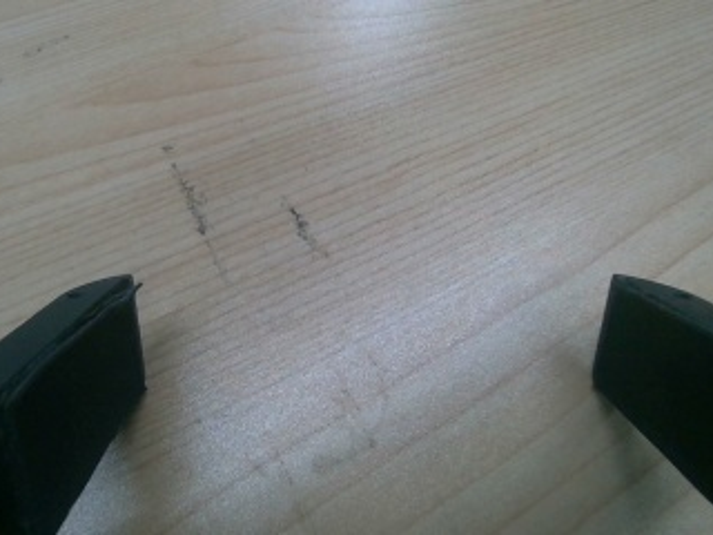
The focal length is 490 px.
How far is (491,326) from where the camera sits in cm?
10.5

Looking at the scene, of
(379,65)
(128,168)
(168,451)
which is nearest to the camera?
(168,451)

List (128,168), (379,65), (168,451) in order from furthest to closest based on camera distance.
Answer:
(379,65) > (128,168) > (168,451)

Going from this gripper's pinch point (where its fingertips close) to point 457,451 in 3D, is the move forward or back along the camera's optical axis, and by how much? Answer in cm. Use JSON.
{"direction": "back", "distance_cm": 2.1}

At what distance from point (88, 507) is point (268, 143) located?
89 millimetres

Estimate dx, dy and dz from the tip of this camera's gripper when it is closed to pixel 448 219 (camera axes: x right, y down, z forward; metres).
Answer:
(0.022, -0.019, 0.003)

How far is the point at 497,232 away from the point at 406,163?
28 millimetres

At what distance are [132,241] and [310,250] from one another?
0.042m

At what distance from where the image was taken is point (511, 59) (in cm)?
14.2

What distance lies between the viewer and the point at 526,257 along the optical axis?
11.3 centimetres

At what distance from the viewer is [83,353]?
66mm

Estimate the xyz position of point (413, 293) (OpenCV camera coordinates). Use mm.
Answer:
(12, 6, 107)

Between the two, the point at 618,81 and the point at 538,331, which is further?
the point at 618,81

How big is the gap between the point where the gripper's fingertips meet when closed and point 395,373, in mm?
22

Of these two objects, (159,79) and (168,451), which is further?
(159,79)

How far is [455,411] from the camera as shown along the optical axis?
0.316 feet

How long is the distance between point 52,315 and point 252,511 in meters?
0.049

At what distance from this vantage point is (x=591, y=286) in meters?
0.111

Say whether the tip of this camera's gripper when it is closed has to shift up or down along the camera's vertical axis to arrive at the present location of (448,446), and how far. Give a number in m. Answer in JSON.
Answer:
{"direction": "down", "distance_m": 0.027}

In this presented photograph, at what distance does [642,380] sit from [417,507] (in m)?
0.043

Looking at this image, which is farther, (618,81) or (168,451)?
(618,81)

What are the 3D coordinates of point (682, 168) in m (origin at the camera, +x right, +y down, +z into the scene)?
(0.081, -0.025, 0.128)

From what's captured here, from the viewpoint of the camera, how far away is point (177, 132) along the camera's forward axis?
4.84 inches

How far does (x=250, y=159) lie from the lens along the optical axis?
12.1 centimetres

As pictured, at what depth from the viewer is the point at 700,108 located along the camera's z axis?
0.137 m

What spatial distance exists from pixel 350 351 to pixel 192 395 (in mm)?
33

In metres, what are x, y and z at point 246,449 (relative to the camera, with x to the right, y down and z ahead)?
(-0.021, 0.035, 0.090)
